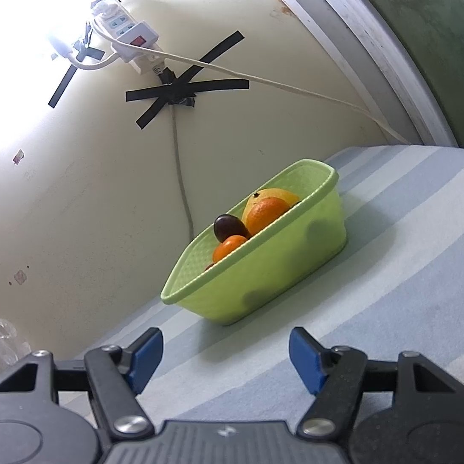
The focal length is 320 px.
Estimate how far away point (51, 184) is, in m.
0.514
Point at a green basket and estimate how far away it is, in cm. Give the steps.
Pixel: (275, 279)
Opposite edges: (183, 307), (336, 192)
Size in the image = sqrt((336 - 183)^2 + (307 - 192)^2) = 191 px
Actual size: about 14.1 cm
Distance = focal length * actual size / size in the image = 320 * 14.1 / 191 = 23.6 cm
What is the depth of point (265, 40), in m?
0.431
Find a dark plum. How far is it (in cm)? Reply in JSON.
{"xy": [230, 229], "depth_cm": 26.5}
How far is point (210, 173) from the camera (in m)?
0.513
